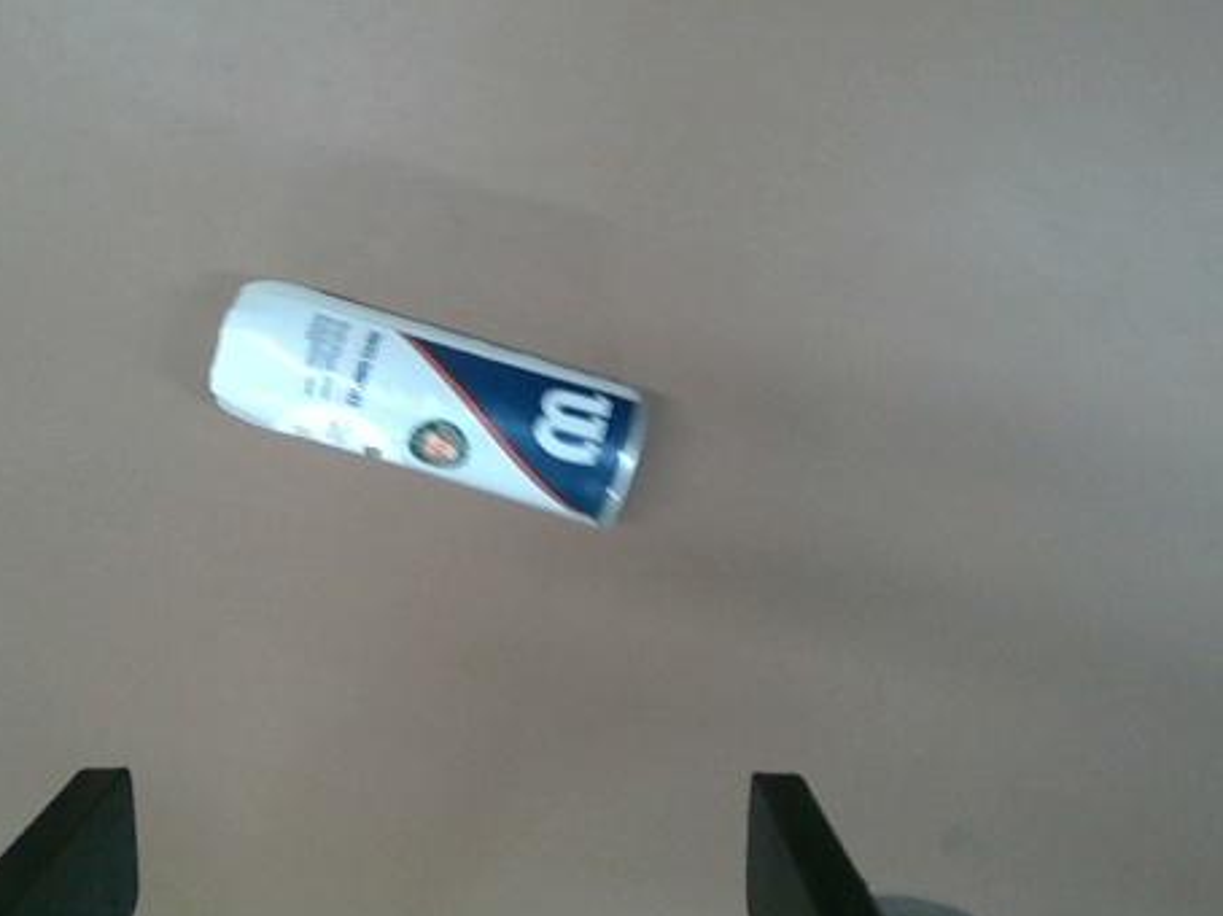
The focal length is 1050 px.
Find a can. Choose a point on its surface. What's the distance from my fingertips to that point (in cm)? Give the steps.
Where the fingertips would meet: at (441, 832), depth: about 16.4 cm
Can: at (311, 365), depth: about 50.5 cm
Forward = object depth - fingertip depth = 50.5 - 16.4 = 34.1 cm
Right of the fingertips: about -8.4 cm
Down from the fingertips: about -9.7 cm
Total distance = sqrt(forward^2 + right^2 + down^2) = sqrt(34.1^2 + (-8.4)^2 + (-9.7)^2) = 36.4 cm
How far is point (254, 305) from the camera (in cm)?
51.0
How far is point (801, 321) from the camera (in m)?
0.571
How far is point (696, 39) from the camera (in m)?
0.535
